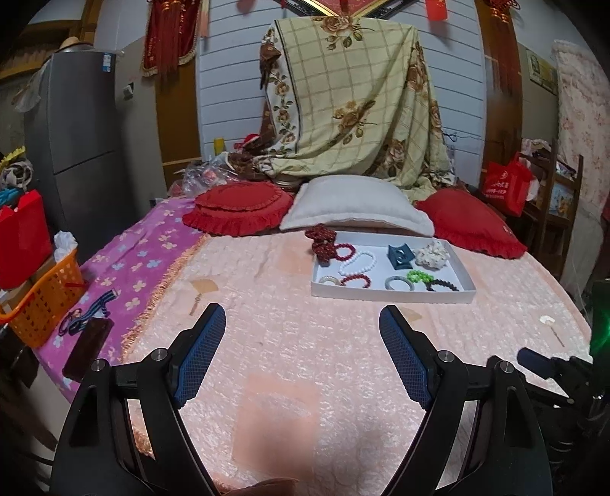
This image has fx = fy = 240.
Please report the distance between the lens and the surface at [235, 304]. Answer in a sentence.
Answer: That's 416 mm.
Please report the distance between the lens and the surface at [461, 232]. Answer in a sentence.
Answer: That's 586 mm.
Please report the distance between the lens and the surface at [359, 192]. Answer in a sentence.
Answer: That's 642 mm.
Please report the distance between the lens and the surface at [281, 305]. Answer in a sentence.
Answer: That's 414 mm.
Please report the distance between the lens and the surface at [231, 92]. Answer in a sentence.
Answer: That's 1111 mm.
